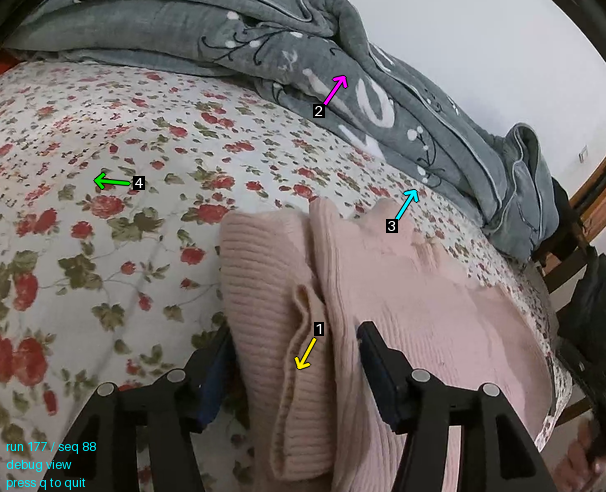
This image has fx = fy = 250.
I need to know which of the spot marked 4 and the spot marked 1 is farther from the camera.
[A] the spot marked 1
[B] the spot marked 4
[B] the spot marked 4

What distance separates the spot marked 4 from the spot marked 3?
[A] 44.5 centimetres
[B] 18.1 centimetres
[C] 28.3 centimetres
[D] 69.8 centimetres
[A] 44.5 centimetres

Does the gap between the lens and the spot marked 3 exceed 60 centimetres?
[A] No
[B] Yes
[A] No

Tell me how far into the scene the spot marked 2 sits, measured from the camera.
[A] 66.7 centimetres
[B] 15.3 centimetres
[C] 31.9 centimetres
[C] 31.9 centimetres

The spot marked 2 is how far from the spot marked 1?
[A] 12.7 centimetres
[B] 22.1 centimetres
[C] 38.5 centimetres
[C] 38.5 centimetres

